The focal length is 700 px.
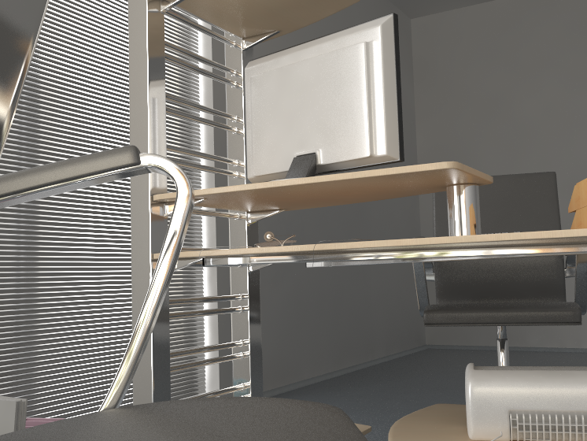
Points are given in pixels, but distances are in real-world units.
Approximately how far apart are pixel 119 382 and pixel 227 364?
3.01 m

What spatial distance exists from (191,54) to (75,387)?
1.47 metres

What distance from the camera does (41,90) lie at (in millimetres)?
2757

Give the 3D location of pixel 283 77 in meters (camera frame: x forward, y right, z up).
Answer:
(1.93, -0.03, 0.39)

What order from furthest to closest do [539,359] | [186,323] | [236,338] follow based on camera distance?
1. [539,359]
2. [186,323]
3. [236,338]

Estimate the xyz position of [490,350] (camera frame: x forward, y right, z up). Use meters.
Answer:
(5.83, 1.64, -1.08)

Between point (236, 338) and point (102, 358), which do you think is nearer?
point (236, 338)

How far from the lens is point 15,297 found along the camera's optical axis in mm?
2579

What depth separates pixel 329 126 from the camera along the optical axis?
181cm

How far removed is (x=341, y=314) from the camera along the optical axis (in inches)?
188

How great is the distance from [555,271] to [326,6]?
1.35 meters

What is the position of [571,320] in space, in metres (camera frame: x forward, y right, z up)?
(2.18, 0.86, -0.31)

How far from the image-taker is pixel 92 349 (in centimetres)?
289

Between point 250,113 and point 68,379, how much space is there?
143cm

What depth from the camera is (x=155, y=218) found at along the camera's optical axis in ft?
6.23

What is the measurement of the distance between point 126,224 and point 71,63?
2.39ft

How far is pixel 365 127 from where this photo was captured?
1736 millimetres

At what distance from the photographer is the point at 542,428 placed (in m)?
1.52

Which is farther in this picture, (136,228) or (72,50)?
(72,50)

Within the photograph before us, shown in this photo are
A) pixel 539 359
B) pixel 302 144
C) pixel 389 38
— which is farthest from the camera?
pixel 539 359

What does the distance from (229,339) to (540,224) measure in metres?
1.69

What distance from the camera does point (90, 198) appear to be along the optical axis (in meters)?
2.94

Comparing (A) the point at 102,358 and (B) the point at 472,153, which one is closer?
(A) the point at 102,358
